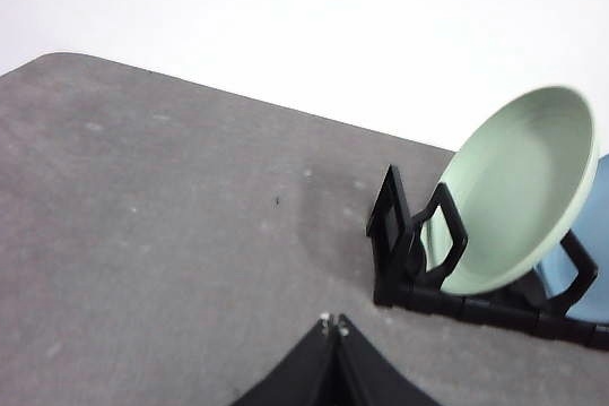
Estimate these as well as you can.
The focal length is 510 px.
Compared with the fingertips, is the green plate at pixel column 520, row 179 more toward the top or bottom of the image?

Top.

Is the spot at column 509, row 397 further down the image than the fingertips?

Yes.

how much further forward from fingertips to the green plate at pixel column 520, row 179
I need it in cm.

33.9 cm.

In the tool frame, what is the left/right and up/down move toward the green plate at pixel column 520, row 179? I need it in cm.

16.9 cm to the right / 5.0 cm down.

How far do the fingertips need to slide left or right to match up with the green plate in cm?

16.9 cm to the right.

